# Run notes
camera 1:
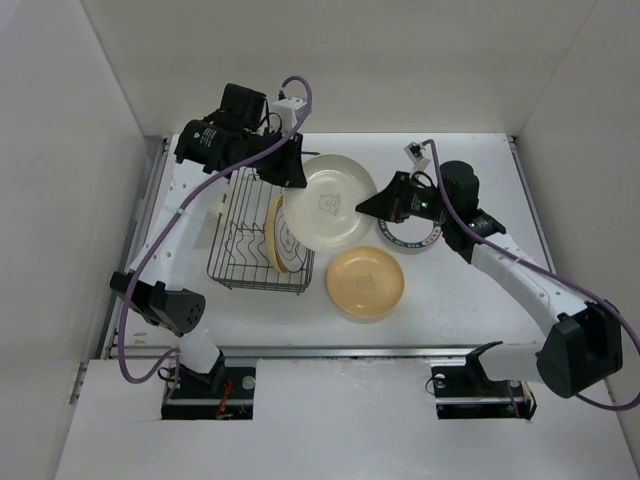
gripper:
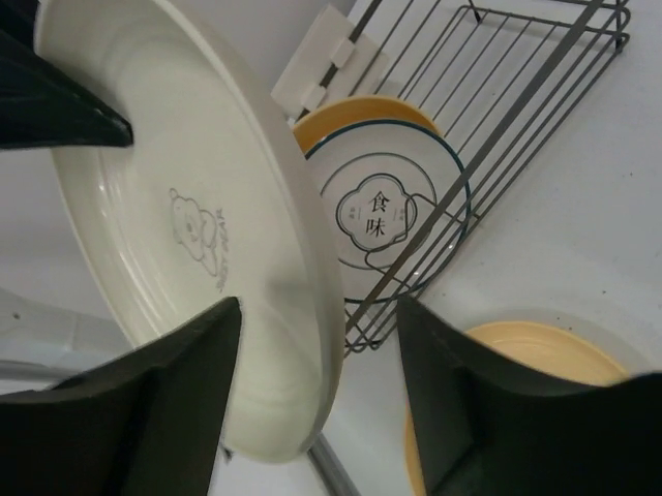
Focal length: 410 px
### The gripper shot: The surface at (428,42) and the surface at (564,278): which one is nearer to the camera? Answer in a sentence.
Comparing the surface at (428,42) and the surface at (564,278), the smaller distance from the camera belongs to the surface at (564,278).

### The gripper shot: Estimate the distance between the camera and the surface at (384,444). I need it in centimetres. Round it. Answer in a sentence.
The surface at (384,444) has a depth from the camera of 41 centimetres.

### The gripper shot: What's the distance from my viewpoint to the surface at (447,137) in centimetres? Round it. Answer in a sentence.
The distance from the camera to the surface at (447,137) is 46 centimetres.

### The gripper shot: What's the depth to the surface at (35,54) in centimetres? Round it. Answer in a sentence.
Measured from the camera, the surface at (35,54) is 17 centimetres away.

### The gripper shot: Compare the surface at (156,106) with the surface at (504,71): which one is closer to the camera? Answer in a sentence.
Comparing how far the surface at (156,106) and the surface at (504,71) are from the camera, the nearer is the surface at (156,106).

